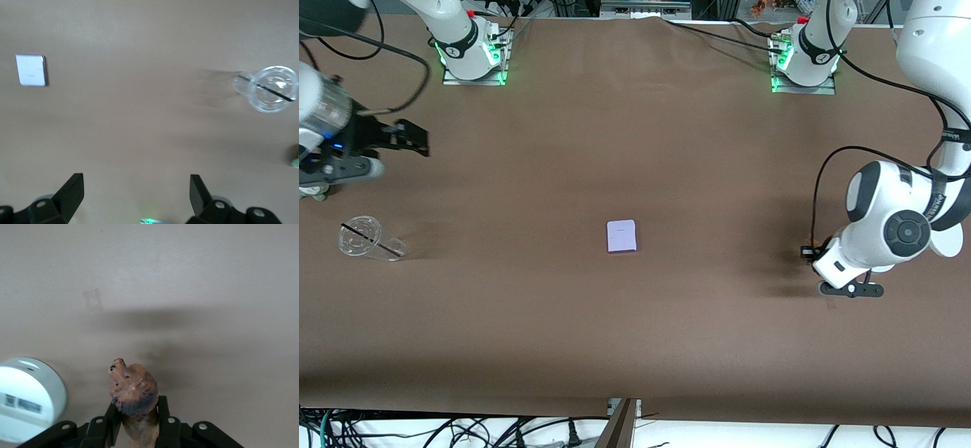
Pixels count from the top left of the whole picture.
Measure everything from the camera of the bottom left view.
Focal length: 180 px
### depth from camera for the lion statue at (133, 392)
12.2 centimetres

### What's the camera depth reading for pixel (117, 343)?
25.8 centimetres

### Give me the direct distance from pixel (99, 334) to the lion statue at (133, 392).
15.3 centimetres

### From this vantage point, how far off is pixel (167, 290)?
23.9 centimetres

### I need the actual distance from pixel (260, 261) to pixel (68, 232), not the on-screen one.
24.5 centimetres

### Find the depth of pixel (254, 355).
25.7 centimetres

